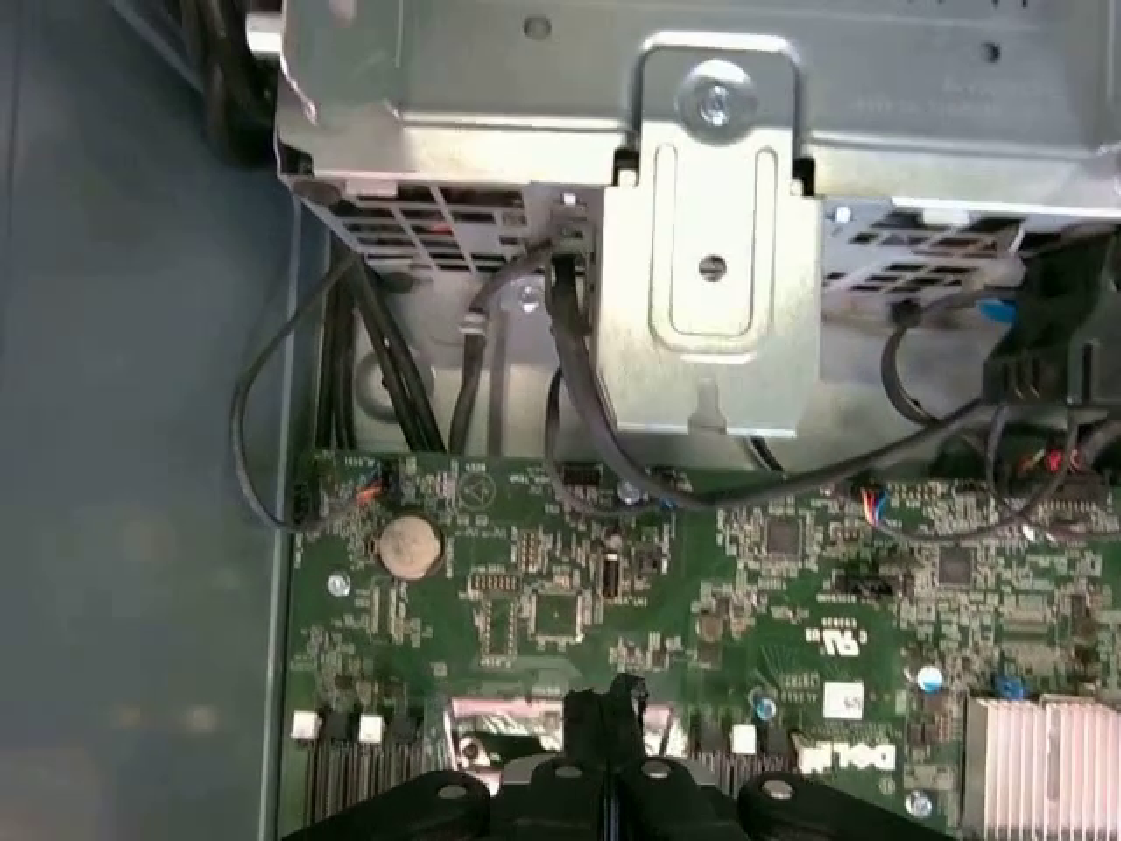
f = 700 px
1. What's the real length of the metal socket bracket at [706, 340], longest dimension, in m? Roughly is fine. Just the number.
0.09
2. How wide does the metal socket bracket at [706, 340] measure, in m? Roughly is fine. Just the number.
0.05
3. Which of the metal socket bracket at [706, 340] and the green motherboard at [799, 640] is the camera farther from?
green motherboard
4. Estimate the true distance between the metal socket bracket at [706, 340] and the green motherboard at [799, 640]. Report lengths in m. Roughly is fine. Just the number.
0.13
